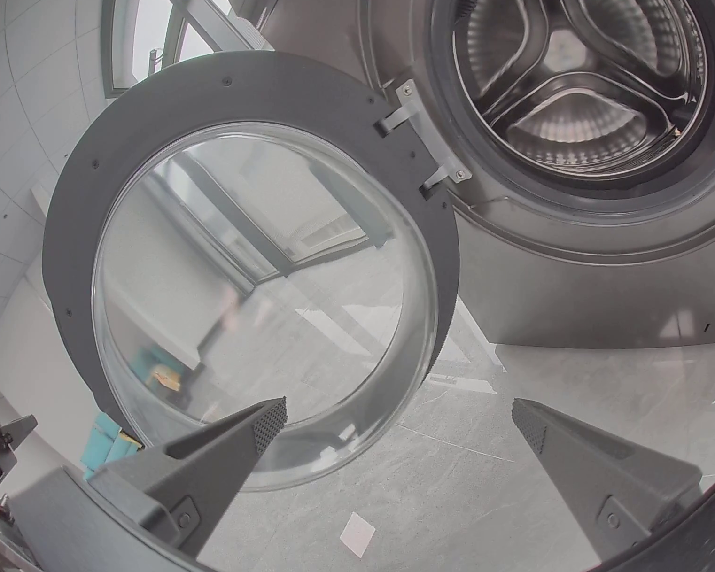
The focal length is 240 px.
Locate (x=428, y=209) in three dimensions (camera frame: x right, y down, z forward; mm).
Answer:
(72, -80, 239)

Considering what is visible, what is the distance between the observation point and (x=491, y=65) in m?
0.312

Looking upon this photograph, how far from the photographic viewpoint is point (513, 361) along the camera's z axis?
0.448 m

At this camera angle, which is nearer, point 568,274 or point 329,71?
point 329,71

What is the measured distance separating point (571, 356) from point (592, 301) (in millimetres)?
167

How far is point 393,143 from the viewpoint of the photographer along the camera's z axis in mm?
211

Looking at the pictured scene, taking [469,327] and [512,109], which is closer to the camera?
[512,109]

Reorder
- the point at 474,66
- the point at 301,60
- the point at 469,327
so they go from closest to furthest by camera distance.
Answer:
the point at 301,60
the point at 474,66
the point at 469,327

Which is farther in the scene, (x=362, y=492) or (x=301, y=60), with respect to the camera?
(x=362, y=492)

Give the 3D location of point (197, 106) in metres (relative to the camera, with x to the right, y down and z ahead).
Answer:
(-0.142, -0.148, 0.159)

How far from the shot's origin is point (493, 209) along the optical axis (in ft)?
0.880

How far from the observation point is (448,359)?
0.576 meters

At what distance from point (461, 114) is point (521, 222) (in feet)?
0.495

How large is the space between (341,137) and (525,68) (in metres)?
0.410

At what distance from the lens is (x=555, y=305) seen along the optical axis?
0.308 meters

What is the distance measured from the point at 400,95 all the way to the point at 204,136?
201 mm

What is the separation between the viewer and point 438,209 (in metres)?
0.242

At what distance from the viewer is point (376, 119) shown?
0.660 ft

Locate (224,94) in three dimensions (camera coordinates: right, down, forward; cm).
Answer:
(-11.9, -15.9, 16.2)

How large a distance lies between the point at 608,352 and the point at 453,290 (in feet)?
1.190

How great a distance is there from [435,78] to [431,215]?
5.66 inches

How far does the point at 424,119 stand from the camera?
0.744 ft

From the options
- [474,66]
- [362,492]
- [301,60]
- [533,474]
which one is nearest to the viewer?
[301,60]
